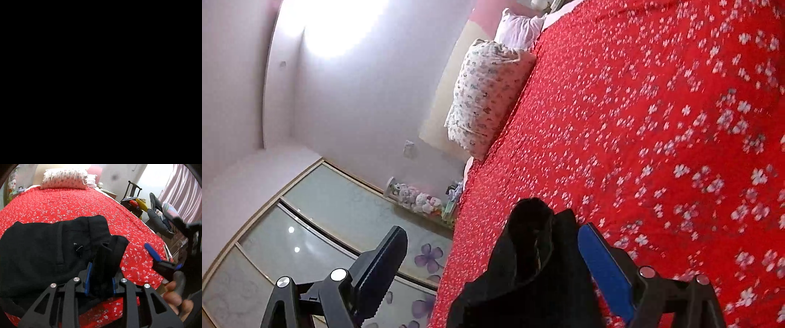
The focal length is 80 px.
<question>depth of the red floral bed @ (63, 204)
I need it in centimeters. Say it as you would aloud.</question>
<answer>thirty-eight centimetres</answer>
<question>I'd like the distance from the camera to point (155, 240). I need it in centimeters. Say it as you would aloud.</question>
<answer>forty centimetres</answer>
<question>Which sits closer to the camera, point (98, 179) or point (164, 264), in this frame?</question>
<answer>point (164, 264)</answer>
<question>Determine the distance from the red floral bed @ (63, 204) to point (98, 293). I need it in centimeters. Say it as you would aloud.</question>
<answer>forty-nine centimetres</answer>
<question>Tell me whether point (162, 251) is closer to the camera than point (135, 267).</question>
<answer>nope</answer>
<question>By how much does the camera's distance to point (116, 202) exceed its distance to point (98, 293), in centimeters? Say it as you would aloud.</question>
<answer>seventy-two centimetres</answer>
